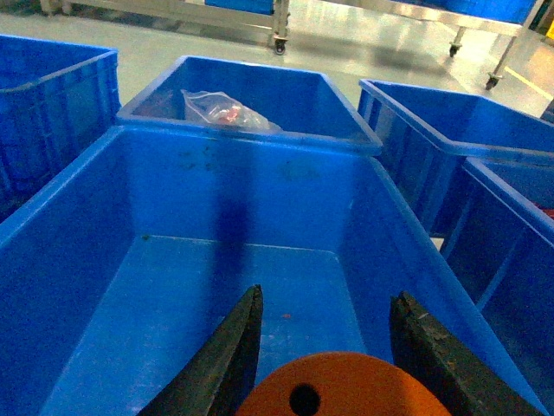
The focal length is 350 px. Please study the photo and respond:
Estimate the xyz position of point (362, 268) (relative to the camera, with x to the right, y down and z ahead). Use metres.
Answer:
(0.097, 0.065, 0.427)

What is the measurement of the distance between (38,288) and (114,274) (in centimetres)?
16.1

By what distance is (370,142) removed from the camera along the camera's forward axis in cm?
48.7

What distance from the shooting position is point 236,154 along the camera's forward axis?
1.471 ft

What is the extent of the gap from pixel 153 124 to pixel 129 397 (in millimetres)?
305

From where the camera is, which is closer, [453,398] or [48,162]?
[453,398]

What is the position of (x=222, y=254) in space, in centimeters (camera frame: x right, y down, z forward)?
(-8.7, 5.5, 49.2)

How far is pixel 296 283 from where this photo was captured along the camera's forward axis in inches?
18.35

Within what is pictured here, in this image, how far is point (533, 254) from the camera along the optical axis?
0.381 metres

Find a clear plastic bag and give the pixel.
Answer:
[226,111]

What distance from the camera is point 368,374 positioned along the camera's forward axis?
0.065 m

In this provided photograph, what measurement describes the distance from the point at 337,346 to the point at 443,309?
0.546ft

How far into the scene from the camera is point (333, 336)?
40.2 cm

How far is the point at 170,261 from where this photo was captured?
1.530 ft

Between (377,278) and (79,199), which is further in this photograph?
(377,278)

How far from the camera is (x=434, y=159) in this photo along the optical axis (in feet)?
1.779

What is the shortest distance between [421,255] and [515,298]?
199mm

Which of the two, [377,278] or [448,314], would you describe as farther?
[377,278]
